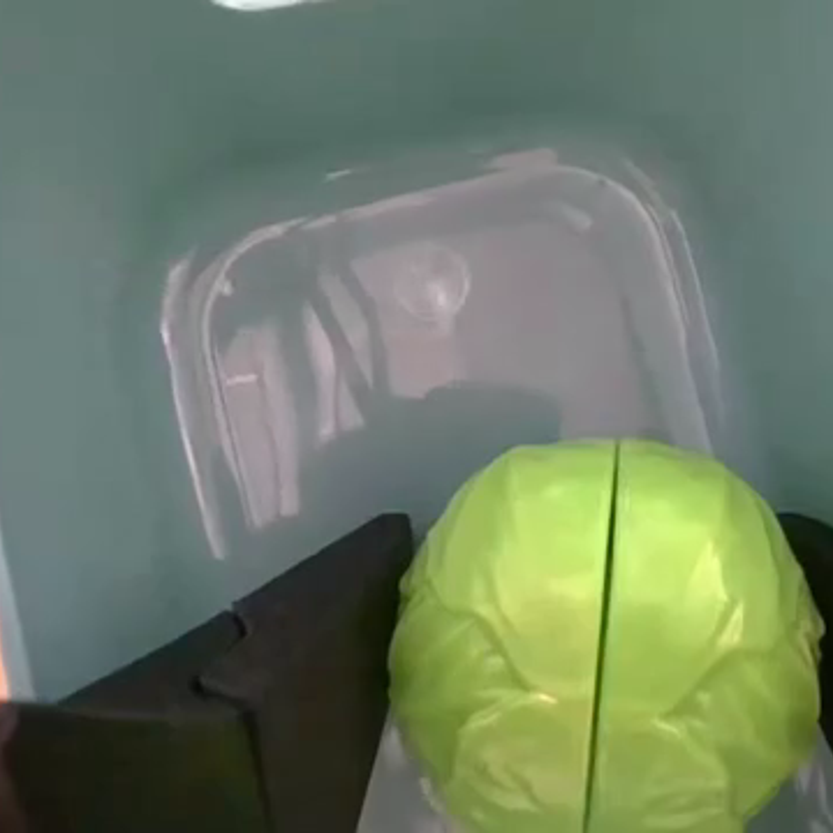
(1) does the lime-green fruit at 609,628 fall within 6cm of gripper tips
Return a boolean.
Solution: true
